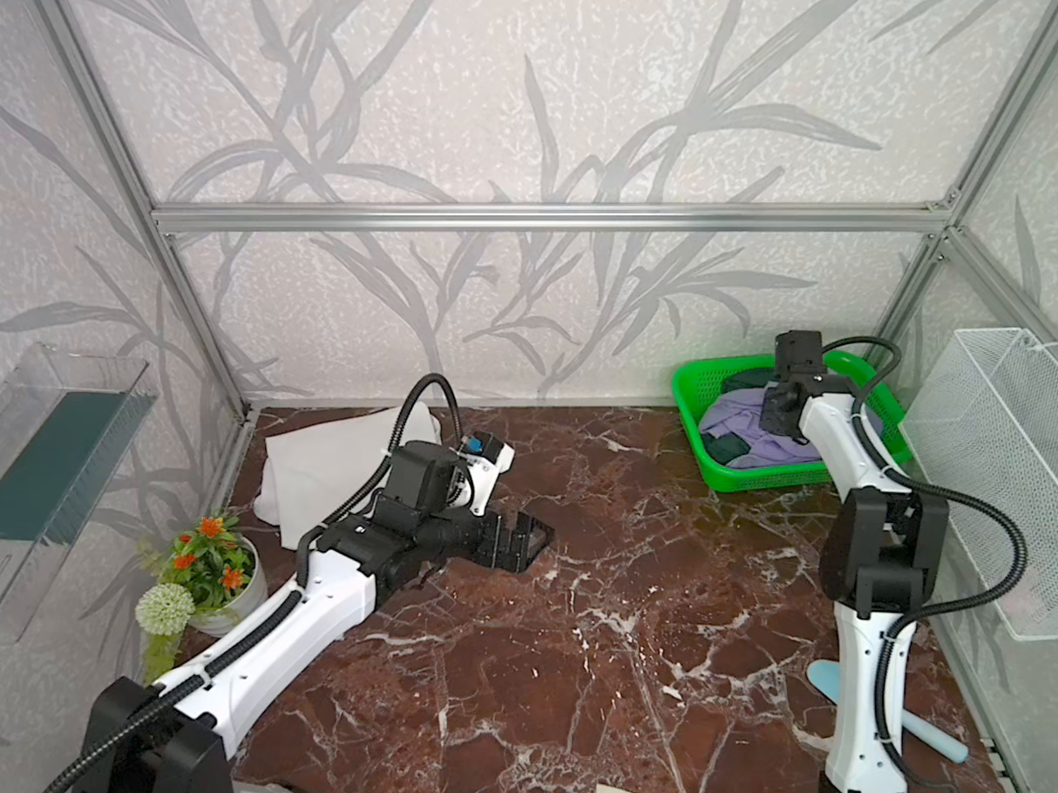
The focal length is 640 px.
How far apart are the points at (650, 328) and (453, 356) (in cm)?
36.7
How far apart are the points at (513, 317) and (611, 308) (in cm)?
17.4
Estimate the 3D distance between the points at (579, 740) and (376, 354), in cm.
75.5
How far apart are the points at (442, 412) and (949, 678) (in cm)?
90.9
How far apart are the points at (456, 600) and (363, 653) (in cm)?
15.2
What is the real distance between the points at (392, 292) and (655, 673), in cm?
74.2
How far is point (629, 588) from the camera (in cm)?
98.8
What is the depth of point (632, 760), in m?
0.828
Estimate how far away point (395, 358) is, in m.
1.212
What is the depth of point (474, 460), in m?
0.725
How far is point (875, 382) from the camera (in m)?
0.799
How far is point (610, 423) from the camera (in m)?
1.219
